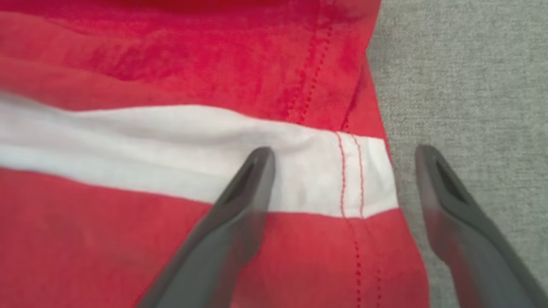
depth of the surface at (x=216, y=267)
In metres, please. In this image, the depth of the surface at (x=216, y=267) is roughly 0.073 m.
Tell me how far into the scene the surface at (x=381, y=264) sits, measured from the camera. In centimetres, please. The surface at (x=381, y=264) is at a depth of 8.9 cm.
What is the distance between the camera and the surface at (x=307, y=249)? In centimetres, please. The surface at (x=307, y=249) sits 9.2 cm from the camera.
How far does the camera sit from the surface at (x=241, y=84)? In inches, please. The surface at (x=241, y=84) is at a depth of 4.3 in.
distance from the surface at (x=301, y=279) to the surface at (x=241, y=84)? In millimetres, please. Taking depth into account, the surface at (x=301, y=279) and the surface at (x=241, y=84) are 59 mm apart.
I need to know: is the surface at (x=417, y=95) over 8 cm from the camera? Yep
